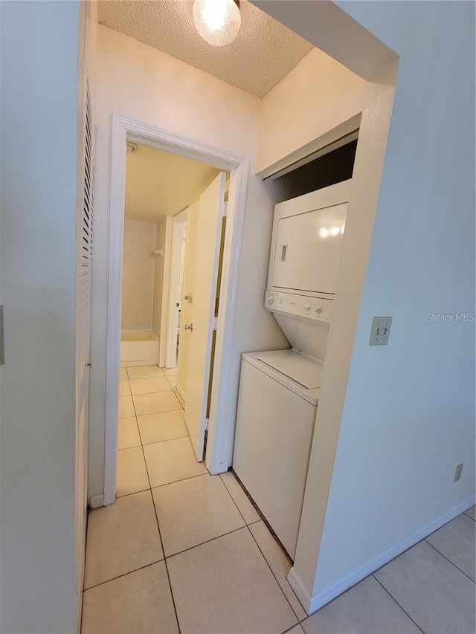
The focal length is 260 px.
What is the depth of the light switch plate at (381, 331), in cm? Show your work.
Edge pixels: (382, 316), (377, 345)
Actual span ≈ 11.4 cm
Apparent span = √((382 - 377)² + (345 - 316)²) = 29 px
Depth = focal length × actual span / apparent span = 260 × 11.4 / 29 = 102.2 cm
